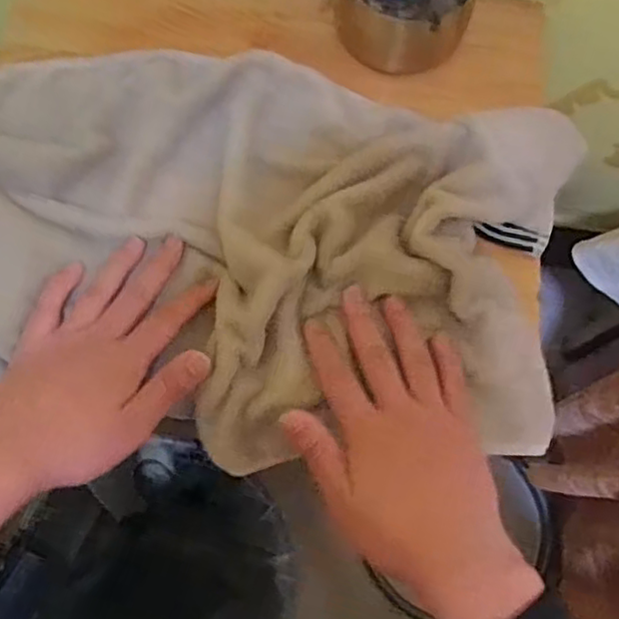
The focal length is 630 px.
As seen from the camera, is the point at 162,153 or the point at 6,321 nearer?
the point at 6,321

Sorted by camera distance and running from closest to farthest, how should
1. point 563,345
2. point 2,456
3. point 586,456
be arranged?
point 2,456, point 586,456, point 563,345

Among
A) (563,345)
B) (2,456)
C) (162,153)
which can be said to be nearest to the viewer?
(2,456)

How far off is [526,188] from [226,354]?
226mm

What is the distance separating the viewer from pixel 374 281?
1.345 feet

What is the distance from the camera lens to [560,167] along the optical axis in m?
0.450

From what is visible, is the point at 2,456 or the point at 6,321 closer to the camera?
the point at 2,456

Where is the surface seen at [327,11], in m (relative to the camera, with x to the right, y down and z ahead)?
(0.013, -0.227, 0.501)

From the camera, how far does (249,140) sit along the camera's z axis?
44.3 cm

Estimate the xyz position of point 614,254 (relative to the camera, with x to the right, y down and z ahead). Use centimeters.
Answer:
(28.5, -5.1, 61.4)

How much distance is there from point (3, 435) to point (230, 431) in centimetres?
13.0

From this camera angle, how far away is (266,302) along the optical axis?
0.381 m

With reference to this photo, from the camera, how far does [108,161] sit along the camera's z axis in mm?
428

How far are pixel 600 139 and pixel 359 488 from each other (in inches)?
20.21

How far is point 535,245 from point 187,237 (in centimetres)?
23.1

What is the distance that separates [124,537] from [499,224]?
23.42 inches

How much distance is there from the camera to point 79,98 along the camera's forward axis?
44.4cm

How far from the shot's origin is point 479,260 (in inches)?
16.33

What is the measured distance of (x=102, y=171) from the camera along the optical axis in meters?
0.426

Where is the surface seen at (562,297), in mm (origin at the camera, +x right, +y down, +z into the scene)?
(357, -16, 920)

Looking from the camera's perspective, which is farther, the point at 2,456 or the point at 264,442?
the point at 264,442

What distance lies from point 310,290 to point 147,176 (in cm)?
13.6

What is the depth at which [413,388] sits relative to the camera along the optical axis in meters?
0.379
